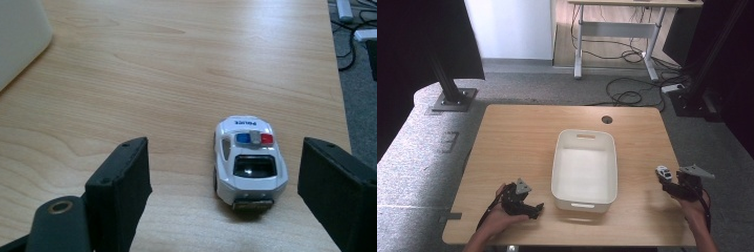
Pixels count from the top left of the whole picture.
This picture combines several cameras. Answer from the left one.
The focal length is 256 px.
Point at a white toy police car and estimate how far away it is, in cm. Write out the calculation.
Position in the image: (251, 163)
Endpoints: (215, 163), (285, 163)
Apparent span = 285 - 215 = 70 px
True span ≈ 3.9 cm
Distance = focal length × true span / apparent span = 256 × 3.9 / 70 = 14.3 cm
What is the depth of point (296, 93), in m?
0.214
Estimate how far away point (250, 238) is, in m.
0.146
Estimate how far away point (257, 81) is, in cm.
22.2
